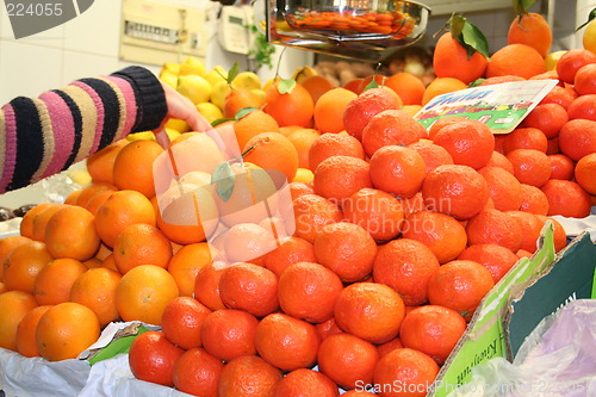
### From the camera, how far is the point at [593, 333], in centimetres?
90.8 centimetres

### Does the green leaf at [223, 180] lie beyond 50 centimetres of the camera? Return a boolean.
true

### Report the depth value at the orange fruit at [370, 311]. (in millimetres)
823 millimetres

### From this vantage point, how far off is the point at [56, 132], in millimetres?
1014 millimetres

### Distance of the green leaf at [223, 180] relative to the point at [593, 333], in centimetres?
45.6 centimetres

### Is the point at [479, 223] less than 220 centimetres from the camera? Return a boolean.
true

